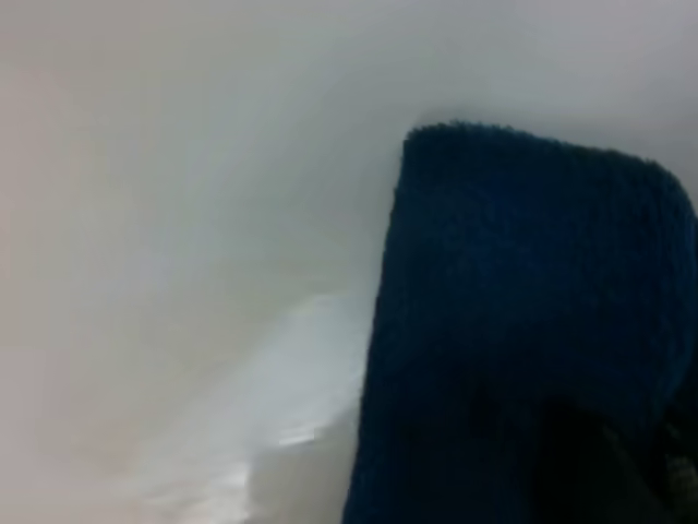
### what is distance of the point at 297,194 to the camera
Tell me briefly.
Around 13.2 centimetres.

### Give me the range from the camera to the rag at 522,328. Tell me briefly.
Estimated at 12.1 centimetres.

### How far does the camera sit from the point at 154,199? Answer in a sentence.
That's 13.2 centimetres.

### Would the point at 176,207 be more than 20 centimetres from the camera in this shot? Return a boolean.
False

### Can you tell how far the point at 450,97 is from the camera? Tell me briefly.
Around 13.4 centimetres.

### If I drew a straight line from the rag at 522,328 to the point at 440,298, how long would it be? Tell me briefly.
~1.6 centimetres

